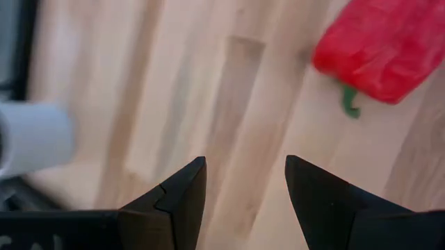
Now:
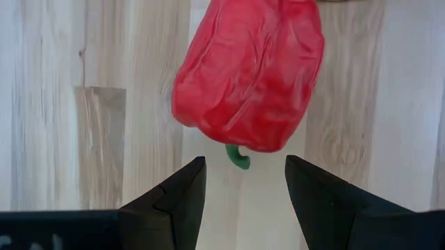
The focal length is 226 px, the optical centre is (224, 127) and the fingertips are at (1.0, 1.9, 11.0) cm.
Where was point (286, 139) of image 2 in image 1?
[404, 94]
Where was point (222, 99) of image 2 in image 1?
[362, 49]
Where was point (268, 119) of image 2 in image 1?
[394, 72]
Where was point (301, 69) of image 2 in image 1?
[438, 35]
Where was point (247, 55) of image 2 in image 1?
[394, 17]
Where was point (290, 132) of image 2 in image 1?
[411, 89]
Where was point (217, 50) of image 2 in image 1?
[370, 11]
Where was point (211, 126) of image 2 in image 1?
[345, 71]
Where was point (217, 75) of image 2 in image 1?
[365, 30]
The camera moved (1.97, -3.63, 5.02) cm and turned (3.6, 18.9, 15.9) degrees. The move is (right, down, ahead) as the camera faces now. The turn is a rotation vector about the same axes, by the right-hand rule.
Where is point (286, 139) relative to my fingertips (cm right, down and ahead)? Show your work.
In image 1: (404, 94)
Lens distortion: small
Corrected for the turn = (404, 94) rotated by (-3.6, -18.9, -15.9) degrees = (294, 82)
Parallax in y = 82 − 139 = -57 px
Pixels from centre = 82 − 127 = -45 px
Depth = (focal length × move down − pixels from centre × move ahead) ÷ parallax = (226 × (-3.63) − (-45) × 5.02) ÷ (-57) = (-820.38 − (-225.9)) ÷ (-57) = -594.48 ÷ (-57) = 10.4 cm
Right of the camera = (x − centre x) × depth ÷ focal length = (286 − 224) × 10.4 ÷ 226 = 2.9 cm
Down from the camera = (y − centre y) × depth ÷ focal length = (139 − 127) × 10.4 ÷ 226 = 0.6 cm
From the fingertips = (right, down, depth) − fingertips = (2.9, 0.6, 10.4) − (1.0, 1.9, 11.0) = (1.9, -1.3, -0.6) cm
Between the fingers? maybe
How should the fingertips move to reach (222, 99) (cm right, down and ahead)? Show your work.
In image 1: (362, 49)
Lens distortion: small
Corrected for the turn = (362, 49) rotated by (-3.6, -18.9, -15.9) degrees = (253, 52)
Parallax in y = 52 − 99 = -47 px
Pixels from centre = 52 − 127 = -75 px
Depth = (focal length × move down − pixels from centre × move ahead) ÷ parallax = (226 × (-3.63) − (-75) × 5.02) ÷ (-47) = (-820.38 − (-376.5)) ÷ (-47) = -443.88 ÷ (-47) = 9.4 cm
Right of the camera = (x − centre x) × depth ÷ focal length = (222 − 224) × 9.4 ÷ 226 = -0.1 cm
Down from the camera = (y − centre y) × depth ÷ focal length = (99 − 127) × 9.4 ÷ 226 = -1.2 cm
From the fingertips = (right, down, depth) − fingertips = (-0.1, -1.2, 9.4) − (1.0, 1.9, 11.0) = (-1.1, -3.1, -1.6) cm
Between the fingers? no
